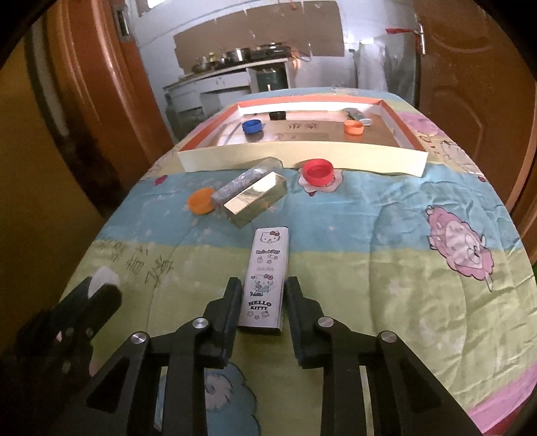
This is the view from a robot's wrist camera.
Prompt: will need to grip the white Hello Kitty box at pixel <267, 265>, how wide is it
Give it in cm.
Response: around 2.3 cm

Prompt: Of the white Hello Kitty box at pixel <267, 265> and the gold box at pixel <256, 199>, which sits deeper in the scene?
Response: the gold box

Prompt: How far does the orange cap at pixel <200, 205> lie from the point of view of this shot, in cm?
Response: around 19.2 cm

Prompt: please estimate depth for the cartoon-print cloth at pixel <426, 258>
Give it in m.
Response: around 0.118 m

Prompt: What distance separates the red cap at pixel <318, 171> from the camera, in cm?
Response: around 19.7 cm

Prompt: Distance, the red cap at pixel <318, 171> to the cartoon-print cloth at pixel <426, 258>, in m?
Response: around 0.130 m

